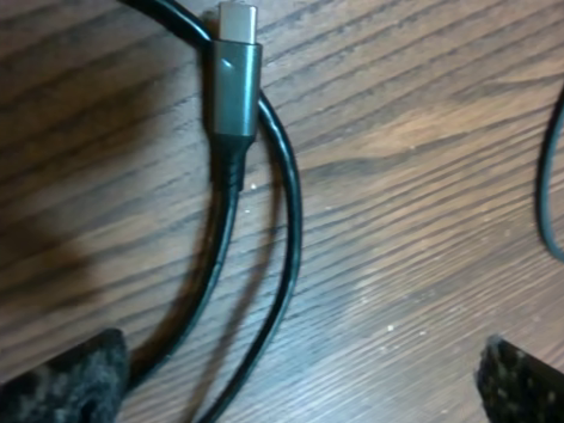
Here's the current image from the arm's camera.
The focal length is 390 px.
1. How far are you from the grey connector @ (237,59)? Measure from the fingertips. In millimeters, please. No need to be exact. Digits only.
71
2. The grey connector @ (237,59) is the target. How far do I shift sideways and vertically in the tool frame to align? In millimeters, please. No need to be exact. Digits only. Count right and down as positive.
-15, -65
